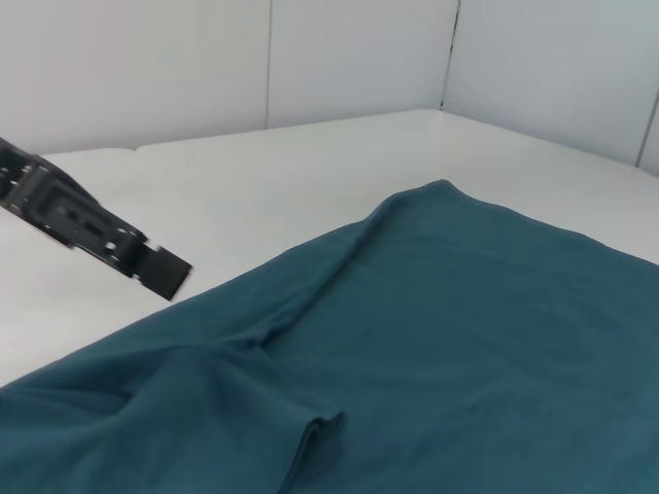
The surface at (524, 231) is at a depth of 63.6 cm.
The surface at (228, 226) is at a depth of 58.4 cm.
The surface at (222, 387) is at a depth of 36.2 cm.
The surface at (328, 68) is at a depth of 97.0 cm.
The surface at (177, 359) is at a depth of 38.2 cm.
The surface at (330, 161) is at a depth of 80.3 cm.
